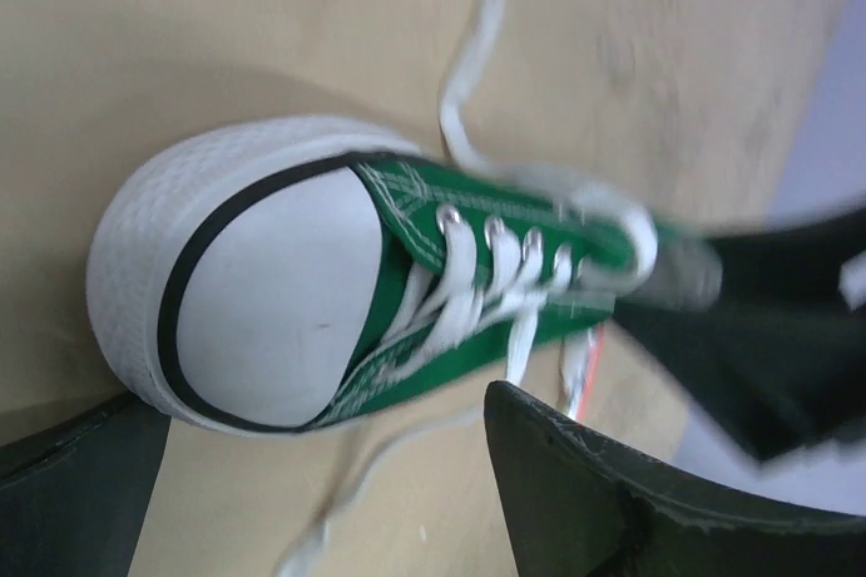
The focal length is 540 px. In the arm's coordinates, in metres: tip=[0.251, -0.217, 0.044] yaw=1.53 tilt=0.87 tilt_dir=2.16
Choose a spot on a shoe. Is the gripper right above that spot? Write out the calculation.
Shoe: pixel (320, 272)
Where the gripper would land: (252, 354)
Error right in the image: about -0.013 m, after correcting for the viewing angle (in raw pixels, the point is right of the landing spot)
Error up in the image: about 0.041 m
Image right, in the arm's axes = (cos(yaw), sin(yaw)) = (cos(1.53), sin(1.53)) = (0.041, 0.999)
Image up, in the arm's axes = (-sin(yaw), cos(yaw)) = (-0.999, 0.041)
Move = error right * image right + error up * image up = -0.013 * (0.041, 0.999) + 0.041 * (-0.999, 0.041) = (-0.041, -0.011) m
Target = tip + move = (0.251, -0.217) + (-0.041, -0.011) = (0.210, -0.228) m
Length of the move = sqrt((-0.041)^2 + (-0.011)^2) = 0.042 m
Lined up (within 0.02 m)? 0.042 >= 0.02, so no
